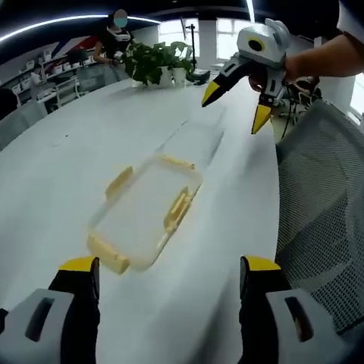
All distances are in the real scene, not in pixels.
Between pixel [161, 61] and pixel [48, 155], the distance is sixty-five centimetres.
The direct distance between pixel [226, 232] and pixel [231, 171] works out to twelve centimetres.
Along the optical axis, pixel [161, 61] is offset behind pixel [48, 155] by twenty-eight centimetres.
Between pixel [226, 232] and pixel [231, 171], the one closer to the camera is pixel [226, 232].
